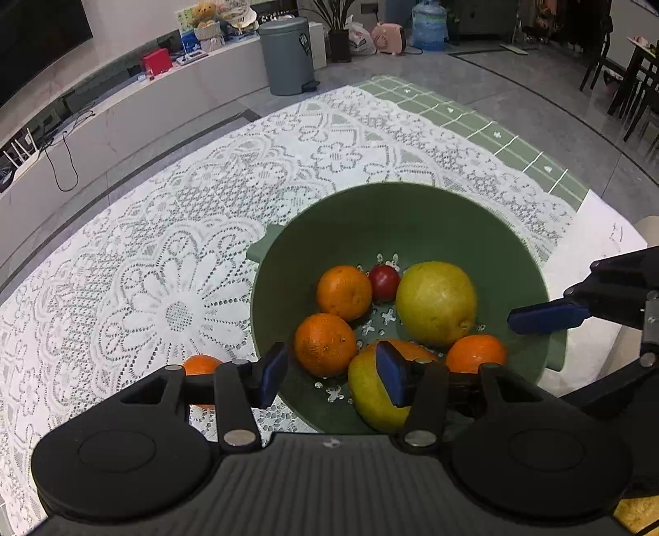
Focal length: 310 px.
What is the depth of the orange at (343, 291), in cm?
25.4
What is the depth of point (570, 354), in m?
0.220
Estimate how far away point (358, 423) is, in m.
0.184
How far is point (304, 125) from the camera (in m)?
0.441
